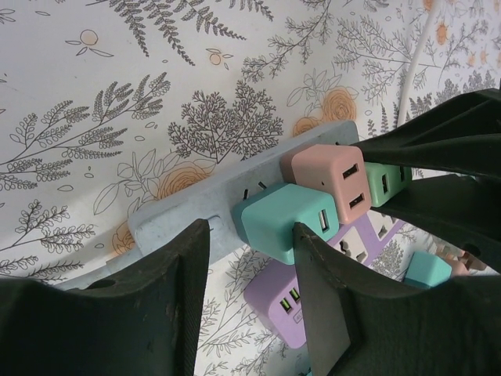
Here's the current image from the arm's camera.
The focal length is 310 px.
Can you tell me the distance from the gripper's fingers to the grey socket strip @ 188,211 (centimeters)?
4.0 centimeters
